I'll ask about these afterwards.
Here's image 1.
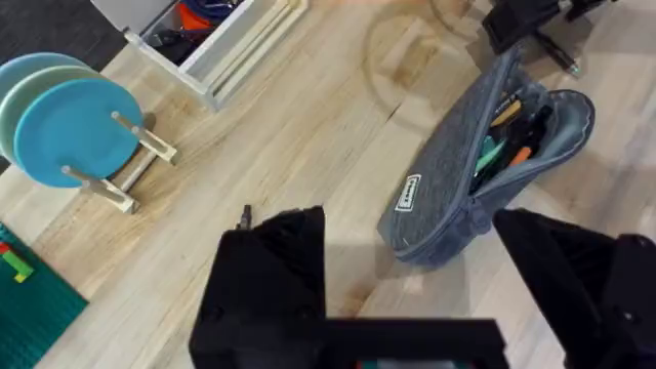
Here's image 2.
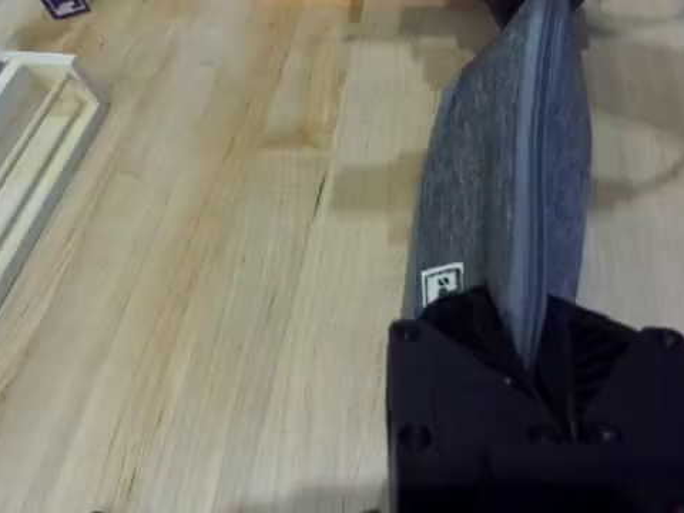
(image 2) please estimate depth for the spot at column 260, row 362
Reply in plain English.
It's about 26.2 cm away.
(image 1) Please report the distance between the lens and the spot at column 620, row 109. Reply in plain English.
It's about 41.9 cm away.
